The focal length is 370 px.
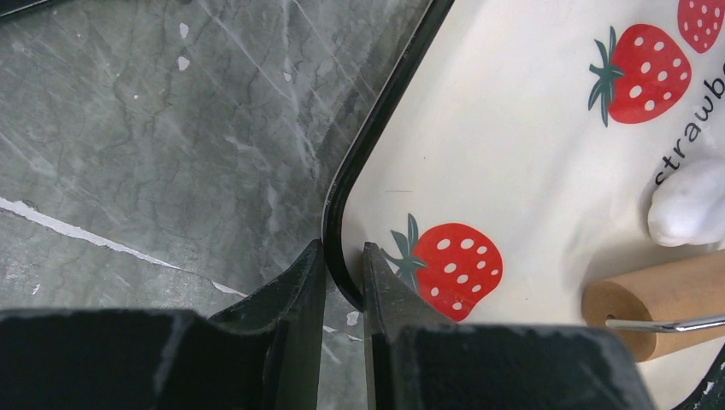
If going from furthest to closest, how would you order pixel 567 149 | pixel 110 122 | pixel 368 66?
pixel 567 149
pixel 368 66
pixel 110 122

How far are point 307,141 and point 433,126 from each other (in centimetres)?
5.3

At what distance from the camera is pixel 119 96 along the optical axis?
12.3 centimetres

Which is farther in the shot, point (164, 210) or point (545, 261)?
point (545, 261)

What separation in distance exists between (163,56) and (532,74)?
5.82 inches

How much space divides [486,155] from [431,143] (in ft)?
0.091

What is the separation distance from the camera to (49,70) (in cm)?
11.6

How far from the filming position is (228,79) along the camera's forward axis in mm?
131

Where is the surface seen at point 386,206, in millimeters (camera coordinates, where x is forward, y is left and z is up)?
(156, -10, 0)

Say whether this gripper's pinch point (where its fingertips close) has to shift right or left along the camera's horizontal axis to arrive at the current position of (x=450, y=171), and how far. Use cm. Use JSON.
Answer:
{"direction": "right", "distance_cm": 4.5}

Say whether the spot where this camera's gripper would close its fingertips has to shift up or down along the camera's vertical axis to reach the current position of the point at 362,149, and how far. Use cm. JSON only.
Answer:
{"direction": "up", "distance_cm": 4.1}

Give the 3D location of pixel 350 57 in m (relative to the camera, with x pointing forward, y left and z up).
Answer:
(0.141, 0.004, 0.057)

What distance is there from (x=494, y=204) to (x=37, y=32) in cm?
18.0

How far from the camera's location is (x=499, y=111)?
0.162 m

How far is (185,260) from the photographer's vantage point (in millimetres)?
140

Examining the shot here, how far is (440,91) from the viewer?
152mm

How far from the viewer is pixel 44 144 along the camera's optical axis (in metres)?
0.120

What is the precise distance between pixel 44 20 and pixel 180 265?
0.089 metres

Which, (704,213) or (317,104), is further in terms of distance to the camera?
(704,213)

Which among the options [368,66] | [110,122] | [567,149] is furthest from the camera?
[567,149]

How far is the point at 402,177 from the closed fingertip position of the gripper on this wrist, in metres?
0.038

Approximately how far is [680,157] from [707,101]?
32 mm

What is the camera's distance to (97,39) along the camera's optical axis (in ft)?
0.386

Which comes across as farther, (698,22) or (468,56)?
(698,22)

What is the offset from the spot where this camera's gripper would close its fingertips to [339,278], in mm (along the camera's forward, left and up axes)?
(5, 3, -12)

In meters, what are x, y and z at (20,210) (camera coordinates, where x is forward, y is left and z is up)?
(0.122, 0.114, -0.001)

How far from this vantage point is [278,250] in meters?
0.150
